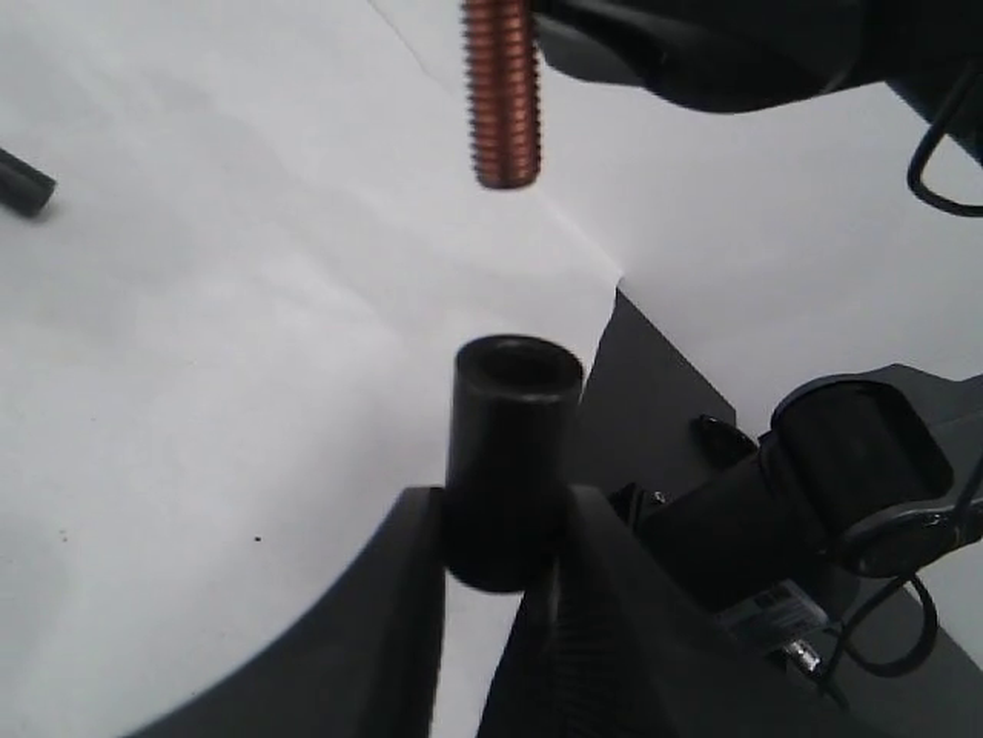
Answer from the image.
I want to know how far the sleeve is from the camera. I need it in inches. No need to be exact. 4 inches
